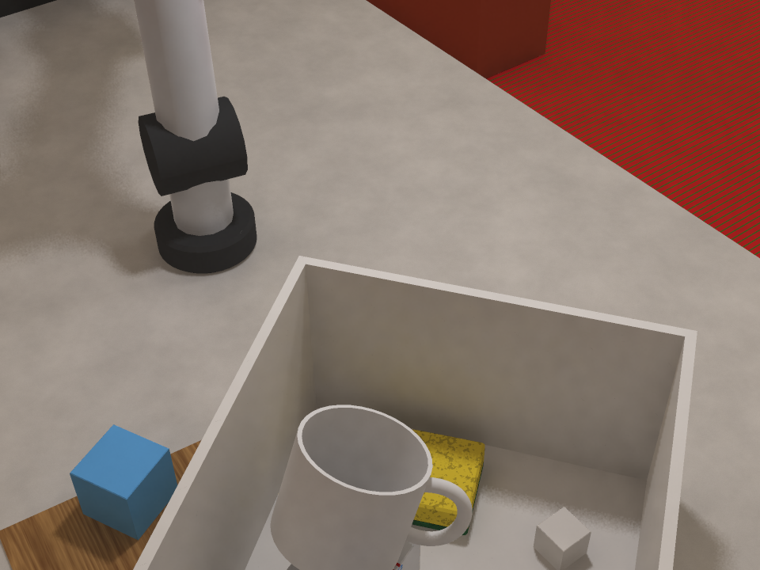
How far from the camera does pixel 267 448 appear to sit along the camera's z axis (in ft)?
2.636

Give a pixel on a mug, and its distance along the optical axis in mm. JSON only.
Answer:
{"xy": [349, 514], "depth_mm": 654}

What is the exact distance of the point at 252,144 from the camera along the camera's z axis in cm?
122.2

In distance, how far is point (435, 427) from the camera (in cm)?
89.4

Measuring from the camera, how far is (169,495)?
85.2cm

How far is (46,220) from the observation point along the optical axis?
1.124m

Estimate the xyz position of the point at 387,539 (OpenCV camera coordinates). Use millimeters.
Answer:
(5, 162, 673)

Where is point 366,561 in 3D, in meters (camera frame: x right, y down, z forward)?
(-0.008, 0.177, 0.676)

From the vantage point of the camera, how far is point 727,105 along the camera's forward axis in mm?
2527

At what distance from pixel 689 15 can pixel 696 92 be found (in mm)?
384

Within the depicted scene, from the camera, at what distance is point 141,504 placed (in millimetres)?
814

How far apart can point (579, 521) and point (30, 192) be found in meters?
0.702

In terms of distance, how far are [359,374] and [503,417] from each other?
124mm

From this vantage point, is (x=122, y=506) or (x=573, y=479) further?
(x=573, y=479)

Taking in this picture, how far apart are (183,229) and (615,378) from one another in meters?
0.468

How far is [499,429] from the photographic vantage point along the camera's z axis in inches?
34.34

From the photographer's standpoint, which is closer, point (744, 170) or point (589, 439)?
point (589, 439)

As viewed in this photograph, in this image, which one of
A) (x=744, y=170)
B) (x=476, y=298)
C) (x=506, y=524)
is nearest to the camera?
(x=476, y=298)
